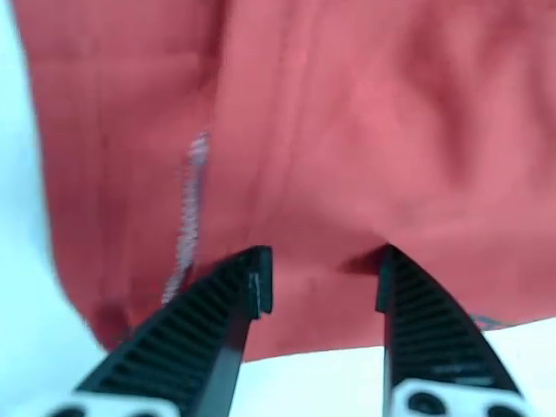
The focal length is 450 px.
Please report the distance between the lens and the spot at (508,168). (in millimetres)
Approximately 128 mm.
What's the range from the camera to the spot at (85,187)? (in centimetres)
Approximately 13.3 cm.
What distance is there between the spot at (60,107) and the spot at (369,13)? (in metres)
Approximately 0.085 m.
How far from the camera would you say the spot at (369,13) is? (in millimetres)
Approximately 110 mm.
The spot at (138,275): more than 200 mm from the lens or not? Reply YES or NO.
NO.
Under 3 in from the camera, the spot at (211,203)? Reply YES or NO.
NO.
